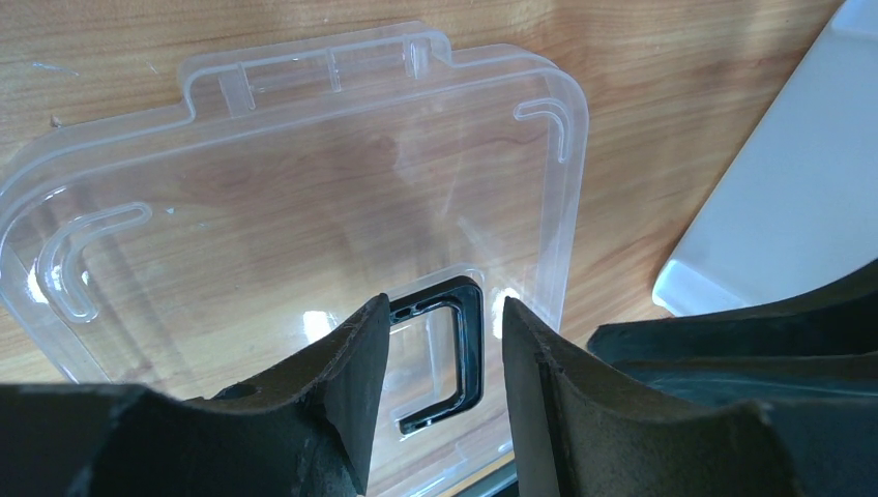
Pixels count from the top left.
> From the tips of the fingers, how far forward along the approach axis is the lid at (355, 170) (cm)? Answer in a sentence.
The forward offset of the lid at (355, 170) from the gripper's fingertips along the tool axis is 3.1 centimeters.
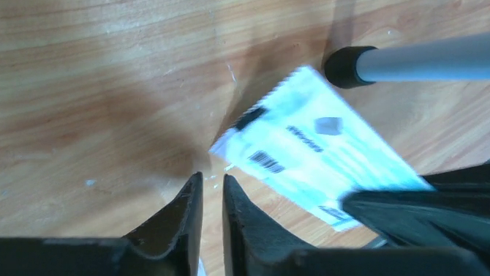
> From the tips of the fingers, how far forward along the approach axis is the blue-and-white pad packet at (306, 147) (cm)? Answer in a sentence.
The forward offset of the blue-and-white pad packet at (306, 147) from the gripper's fingertips along the tool axis is 1.0 centimeters.
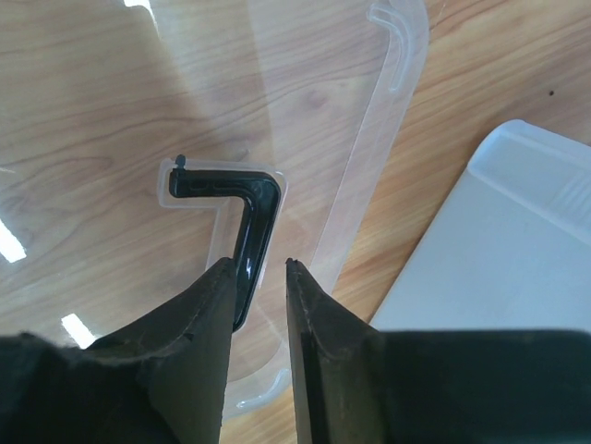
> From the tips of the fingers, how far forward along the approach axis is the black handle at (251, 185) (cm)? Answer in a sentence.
The forward offset of the black handle at (251, 185) from the gripper's fingertips along the tool axis is 2.5 centimeters.
